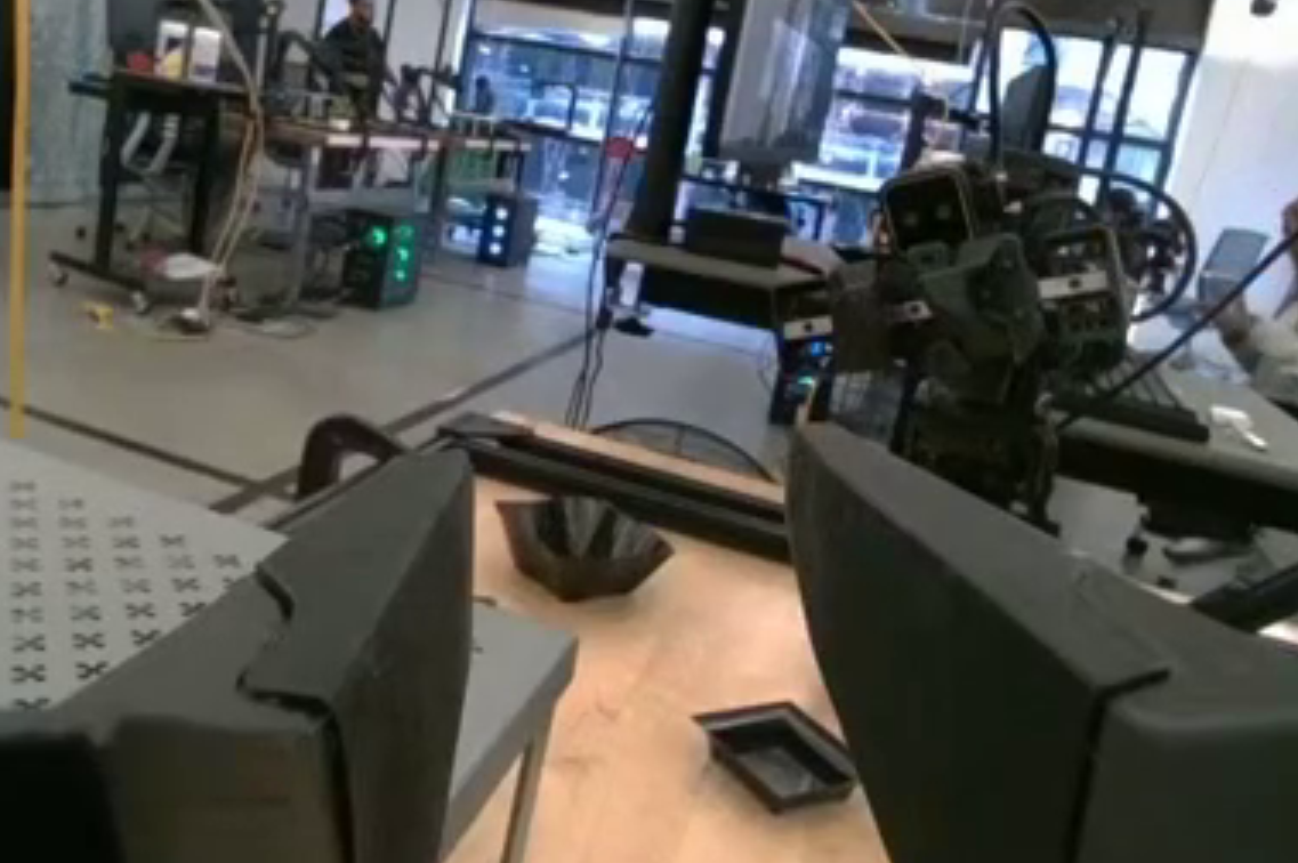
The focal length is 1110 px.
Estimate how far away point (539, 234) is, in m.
5.96
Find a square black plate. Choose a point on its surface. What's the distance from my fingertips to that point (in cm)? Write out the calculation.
Where the fingertips would meet: at (621, 465), depth ≈ 11.0 cm
Square black plate: at (772, 744), depth ≈ 50.9 cm
Ahead = object depth − fingertip depth = 50.9 − 11.0 = 39.9 cm
Right of the fingertips ≈ 10.6 cm
Down from the fingertips ≈ 19.9 cm
Total distance = √(ahead² + right² + down²) = √(39.9² + 10.6² + 19.9²) = 45.8 cm
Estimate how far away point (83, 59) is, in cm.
528.2
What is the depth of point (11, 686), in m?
0.20
